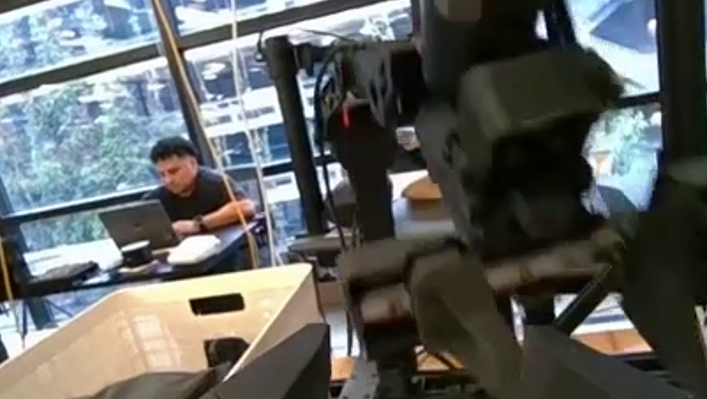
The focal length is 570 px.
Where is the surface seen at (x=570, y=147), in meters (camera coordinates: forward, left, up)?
(0.233, -0.088, 0.021)

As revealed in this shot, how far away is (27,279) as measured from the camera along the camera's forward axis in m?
2.271

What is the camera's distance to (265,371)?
0.266 ft

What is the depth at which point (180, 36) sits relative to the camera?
3.478 meters

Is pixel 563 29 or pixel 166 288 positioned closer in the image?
pixel 563 29

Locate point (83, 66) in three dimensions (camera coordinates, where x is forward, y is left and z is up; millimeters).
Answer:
(3625, 1668, 817)

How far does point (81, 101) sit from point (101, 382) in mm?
3369

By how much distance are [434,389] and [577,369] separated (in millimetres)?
726

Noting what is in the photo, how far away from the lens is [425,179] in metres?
1.176

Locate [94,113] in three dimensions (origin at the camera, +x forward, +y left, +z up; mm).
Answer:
(3667, 1632, 532)

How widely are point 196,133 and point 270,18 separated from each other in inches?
31.74

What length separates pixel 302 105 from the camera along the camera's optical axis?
1128 mm

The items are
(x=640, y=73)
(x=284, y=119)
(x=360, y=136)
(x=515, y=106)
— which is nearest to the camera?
(x=515, y=106)

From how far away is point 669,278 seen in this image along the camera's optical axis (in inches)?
9.10

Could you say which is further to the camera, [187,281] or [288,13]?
[288,13]

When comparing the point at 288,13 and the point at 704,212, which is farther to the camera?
the point at 288,13

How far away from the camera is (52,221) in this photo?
374.6 cm

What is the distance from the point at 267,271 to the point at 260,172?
2.782 meters

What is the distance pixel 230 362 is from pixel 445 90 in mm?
449

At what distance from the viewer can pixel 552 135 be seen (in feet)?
0.741

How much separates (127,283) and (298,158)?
1.238 m

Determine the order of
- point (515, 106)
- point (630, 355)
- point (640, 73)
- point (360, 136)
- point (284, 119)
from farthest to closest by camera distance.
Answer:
point (640, 73) → point (284, 119) → point (630, 355) → point (360, 136) → point (515, 106)

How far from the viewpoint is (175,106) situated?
3599mm
